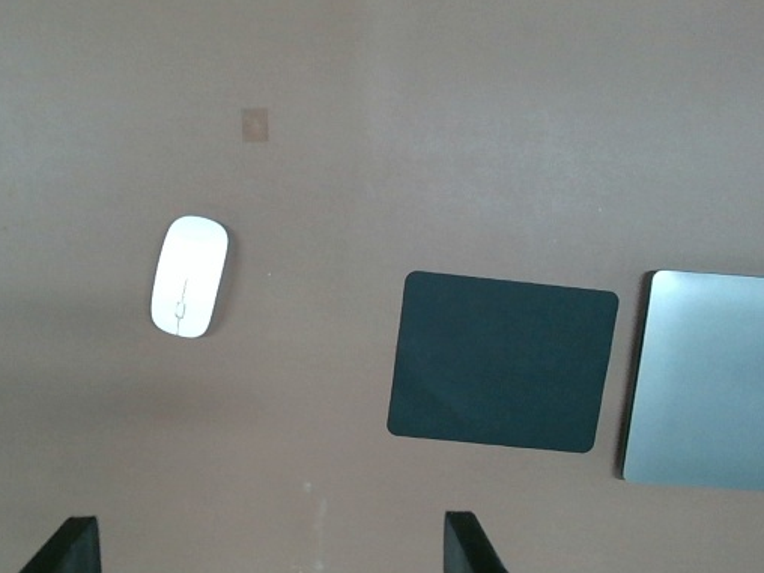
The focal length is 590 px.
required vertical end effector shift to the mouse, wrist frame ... up by 69 mm
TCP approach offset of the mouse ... 375 mm
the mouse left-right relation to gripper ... left
